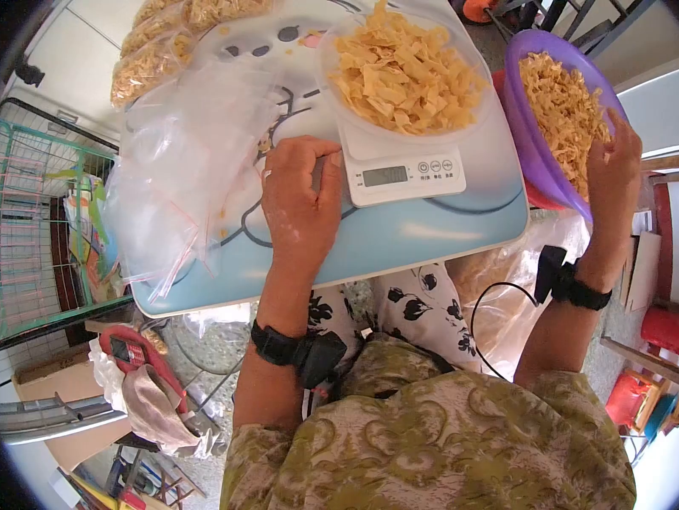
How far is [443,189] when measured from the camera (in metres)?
0.268

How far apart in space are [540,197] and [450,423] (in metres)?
0.409

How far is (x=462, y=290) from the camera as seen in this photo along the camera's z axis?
18.54 inches

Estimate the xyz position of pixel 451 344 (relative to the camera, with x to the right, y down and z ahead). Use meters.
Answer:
(0.168, 0.137, 0.354)

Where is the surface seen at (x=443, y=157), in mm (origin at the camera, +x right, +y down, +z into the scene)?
(115, -110, 264)

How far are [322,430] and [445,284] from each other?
269mm

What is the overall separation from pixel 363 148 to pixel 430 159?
0.082 m

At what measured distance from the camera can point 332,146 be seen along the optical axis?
0.840ft

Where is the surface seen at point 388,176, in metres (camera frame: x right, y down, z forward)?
(0.052, -0.084, 0.268)

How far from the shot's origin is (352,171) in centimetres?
26.6

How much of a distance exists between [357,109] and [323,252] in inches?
5.15

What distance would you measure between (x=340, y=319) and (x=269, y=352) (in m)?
0.142

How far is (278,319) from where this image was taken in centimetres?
25.0

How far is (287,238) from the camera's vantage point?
0.759 feet

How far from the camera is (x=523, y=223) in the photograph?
29.1 cm

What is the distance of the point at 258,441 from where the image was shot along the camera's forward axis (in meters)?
0.224

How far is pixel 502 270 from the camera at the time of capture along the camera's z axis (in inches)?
17.58
